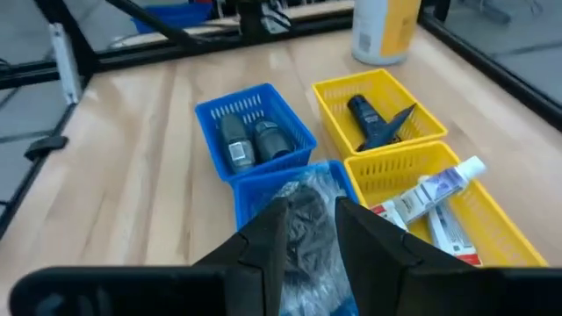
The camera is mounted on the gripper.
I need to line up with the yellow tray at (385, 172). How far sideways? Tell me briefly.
I'd say 10.2 cm right.
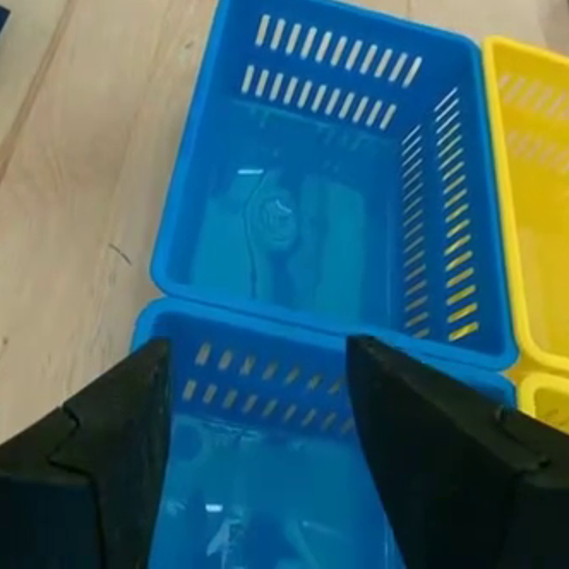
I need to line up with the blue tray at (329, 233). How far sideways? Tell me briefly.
I'd say 4.3 cm right.
